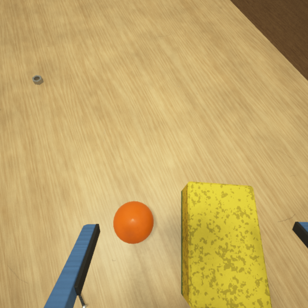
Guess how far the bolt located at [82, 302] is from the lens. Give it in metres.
0.188
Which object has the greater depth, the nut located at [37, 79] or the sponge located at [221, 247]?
nut
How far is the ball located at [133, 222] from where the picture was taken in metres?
0.183
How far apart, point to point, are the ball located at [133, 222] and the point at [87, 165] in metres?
0.107
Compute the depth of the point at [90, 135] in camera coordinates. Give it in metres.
0.267
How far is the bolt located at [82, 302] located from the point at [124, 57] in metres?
0.347
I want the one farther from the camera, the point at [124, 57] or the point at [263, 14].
point at [263, 14]
